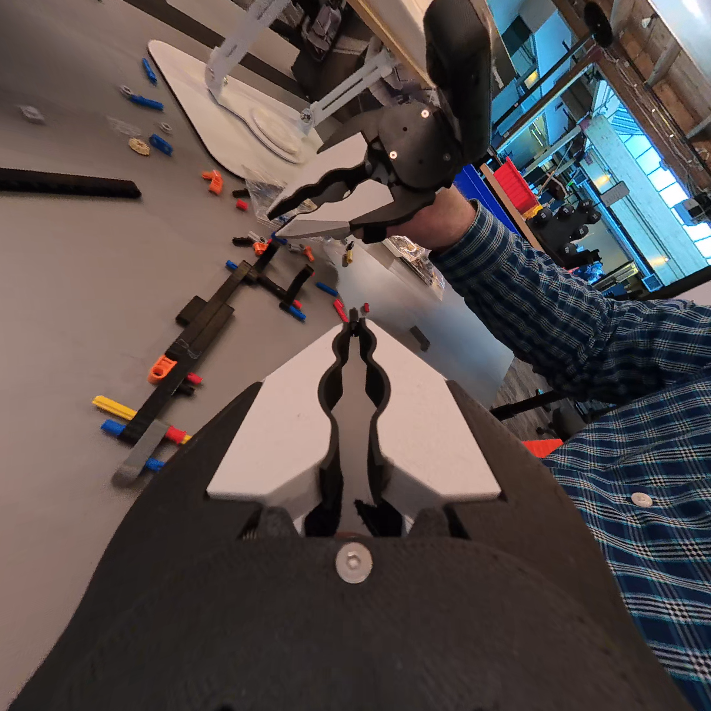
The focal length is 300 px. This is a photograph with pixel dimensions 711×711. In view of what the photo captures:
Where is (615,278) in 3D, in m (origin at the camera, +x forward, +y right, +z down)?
(4.152, 3.616, -1.075)

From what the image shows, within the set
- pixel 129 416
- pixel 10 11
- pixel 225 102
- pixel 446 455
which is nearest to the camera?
pixel 446 455

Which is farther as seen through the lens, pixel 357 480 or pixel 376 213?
pixel 376 213

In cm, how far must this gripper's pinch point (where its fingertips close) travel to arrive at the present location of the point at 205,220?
17.0

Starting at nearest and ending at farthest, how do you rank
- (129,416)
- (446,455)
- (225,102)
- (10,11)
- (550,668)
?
(550,668) → (446,455) → (129,416) → (10,11) → (225,102)

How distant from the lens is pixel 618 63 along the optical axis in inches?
190.85

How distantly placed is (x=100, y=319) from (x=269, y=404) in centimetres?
13.4

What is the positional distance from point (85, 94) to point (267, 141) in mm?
164

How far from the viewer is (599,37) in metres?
2.63

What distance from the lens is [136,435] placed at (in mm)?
139

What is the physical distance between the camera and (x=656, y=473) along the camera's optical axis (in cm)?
21.8

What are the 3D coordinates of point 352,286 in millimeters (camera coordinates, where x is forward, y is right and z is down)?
(332, -3, -77)

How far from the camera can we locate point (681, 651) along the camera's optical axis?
14.2 centimetres

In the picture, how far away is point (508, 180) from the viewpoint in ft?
5.58

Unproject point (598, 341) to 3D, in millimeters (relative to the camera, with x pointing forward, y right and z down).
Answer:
(350, 285, -17)

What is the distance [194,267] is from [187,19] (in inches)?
15.14

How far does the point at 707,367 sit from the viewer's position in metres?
0.28

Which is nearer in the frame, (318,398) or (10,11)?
(318,398)

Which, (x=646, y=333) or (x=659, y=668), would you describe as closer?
(x=659, y=668)

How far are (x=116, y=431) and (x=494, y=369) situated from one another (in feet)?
1.67

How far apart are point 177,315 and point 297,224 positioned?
0.12 metres

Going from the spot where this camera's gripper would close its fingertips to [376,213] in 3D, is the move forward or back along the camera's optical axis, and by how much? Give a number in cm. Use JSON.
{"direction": "forward", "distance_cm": 8.8}

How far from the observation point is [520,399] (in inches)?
101.89

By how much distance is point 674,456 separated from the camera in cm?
21.8

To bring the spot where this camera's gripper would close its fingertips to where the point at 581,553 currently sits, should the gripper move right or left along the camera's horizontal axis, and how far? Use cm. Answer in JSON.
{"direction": "right", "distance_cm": 4.1}

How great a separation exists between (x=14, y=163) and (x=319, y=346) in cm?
20.7

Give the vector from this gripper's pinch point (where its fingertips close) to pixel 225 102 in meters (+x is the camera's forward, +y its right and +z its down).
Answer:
(0.164, -0.138, -0.252)
